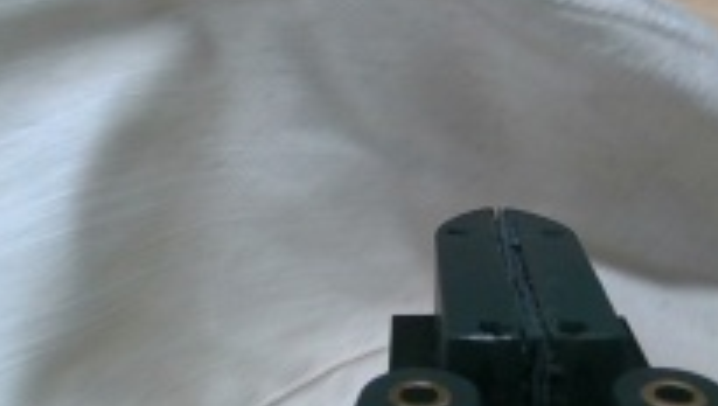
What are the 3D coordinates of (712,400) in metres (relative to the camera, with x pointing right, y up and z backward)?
(0.032, -0.018, -0.066)

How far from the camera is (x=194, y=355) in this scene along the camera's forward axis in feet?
0.514

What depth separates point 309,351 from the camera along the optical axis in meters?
0.165

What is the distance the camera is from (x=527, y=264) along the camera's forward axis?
0.089m

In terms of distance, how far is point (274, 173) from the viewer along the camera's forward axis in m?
0.163

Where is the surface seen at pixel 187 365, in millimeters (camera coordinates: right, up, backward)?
(-34, -33, -155)

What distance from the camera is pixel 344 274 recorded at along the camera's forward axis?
0.542 ft

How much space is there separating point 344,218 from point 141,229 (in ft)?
0.134

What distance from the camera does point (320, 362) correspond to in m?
0.164

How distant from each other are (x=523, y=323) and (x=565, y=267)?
0.46 inches

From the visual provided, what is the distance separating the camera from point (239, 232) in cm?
16.3

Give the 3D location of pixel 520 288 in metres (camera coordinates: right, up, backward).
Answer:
(0.019, -0.010, -0.086)

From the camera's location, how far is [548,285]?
84mm

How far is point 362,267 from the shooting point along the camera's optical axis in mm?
165
